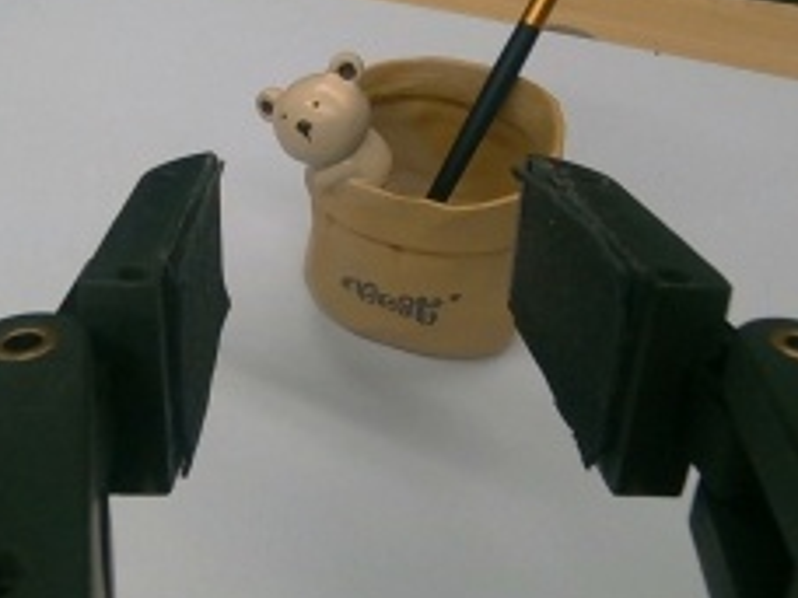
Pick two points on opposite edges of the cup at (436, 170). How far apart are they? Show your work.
True span ≈ 9.7 cm
Edges: (390, 345), (465, 61)
Span in pixels = √((465 − 390)² + (345 − 61)²) = 294 px
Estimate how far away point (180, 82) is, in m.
0.396
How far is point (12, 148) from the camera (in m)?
0.373
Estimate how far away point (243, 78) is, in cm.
39.3
